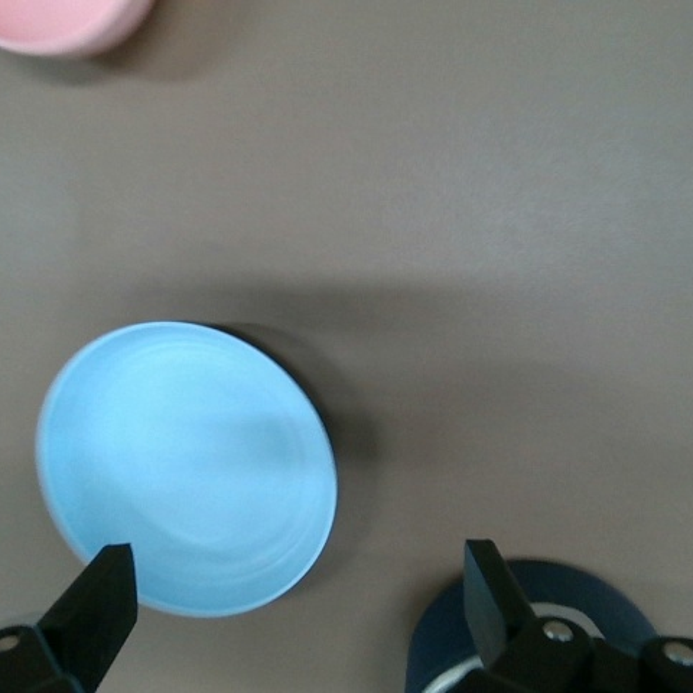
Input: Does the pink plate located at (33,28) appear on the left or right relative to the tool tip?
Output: Should be left.
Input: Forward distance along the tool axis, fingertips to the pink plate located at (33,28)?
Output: 196 mm along the approach axis.
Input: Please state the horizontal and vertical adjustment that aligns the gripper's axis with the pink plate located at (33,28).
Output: Move the gripper 168 mm left and 230 mm up.
